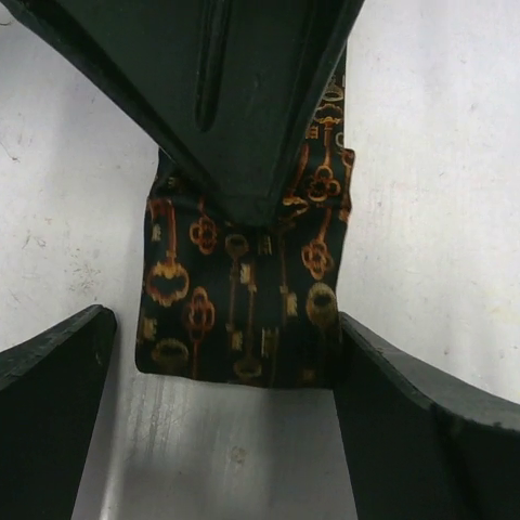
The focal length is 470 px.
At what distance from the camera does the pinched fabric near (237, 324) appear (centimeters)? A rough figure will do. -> about 13 centimetres
